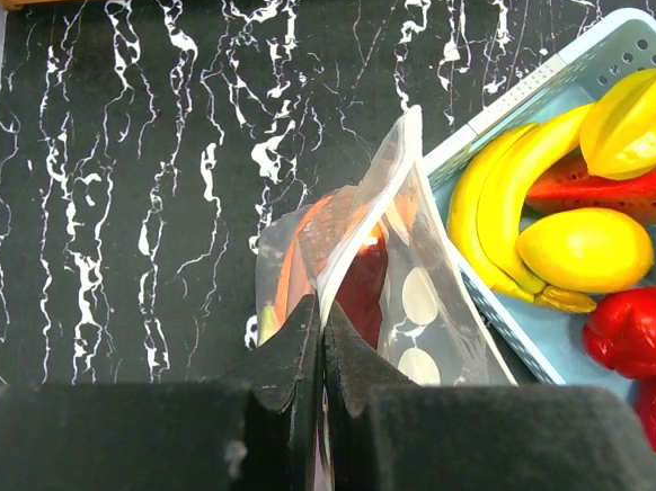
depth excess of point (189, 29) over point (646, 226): 0.066 metres
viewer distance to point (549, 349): 0.349 metres
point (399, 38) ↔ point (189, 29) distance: 0.193 metres
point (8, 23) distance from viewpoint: 0.421 metres
